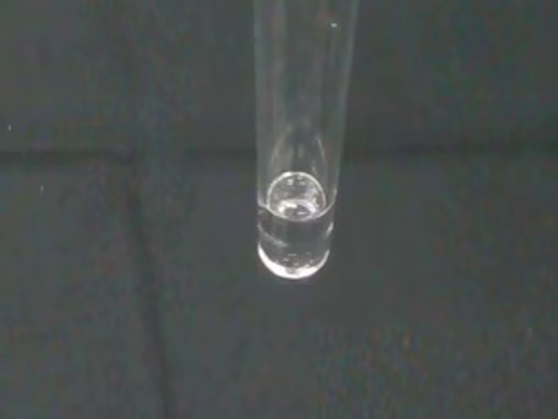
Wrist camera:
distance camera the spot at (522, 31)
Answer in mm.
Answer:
The depth is 649 mm.
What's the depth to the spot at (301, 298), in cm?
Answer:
Depth: 48.5 cm.
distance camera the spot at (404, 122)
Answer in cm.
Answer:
57.8 cm.
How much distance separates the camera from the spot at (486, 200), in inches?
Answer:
About 21.6 in.
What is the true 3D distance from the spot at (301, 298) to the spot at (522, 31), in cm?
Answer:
I'd say 24.9 cm.
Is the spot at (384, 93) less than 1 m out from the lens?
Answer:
yes
